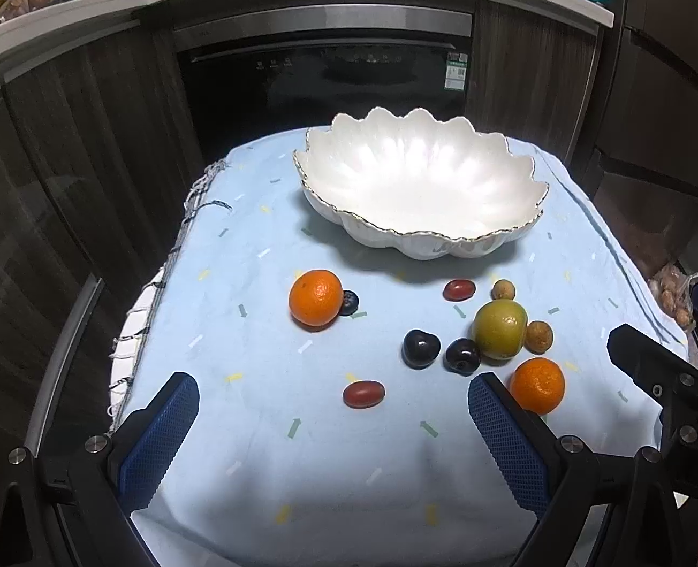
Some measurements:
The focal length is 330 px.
<question>Which is nearer to the camera, would you say: point column 533, row 244 or point column 444, row 443?</question>
<answer>point column 444, row 443</answer>
<question>please estimate depth for point column 380, row 317
Report lengths in cm.</question>
<answer>around 27.8 cm</answer>
<question>Guess how far point column 249, row 87 is from the lens. Report lengths in cm.</question>
<answer>around 55.2 cm</answer>
<question>Point column 376, row 259 — depth (cm)?</question>
<answer>around 32.3 cm</answer>
